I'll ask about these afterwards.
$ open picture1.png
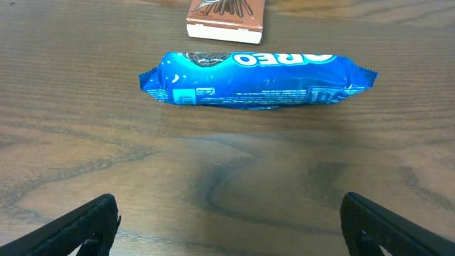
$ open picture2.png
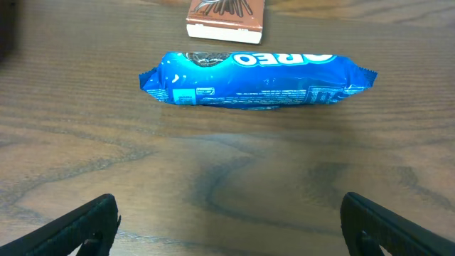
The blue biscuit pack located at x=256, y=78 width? approximately 46 mm
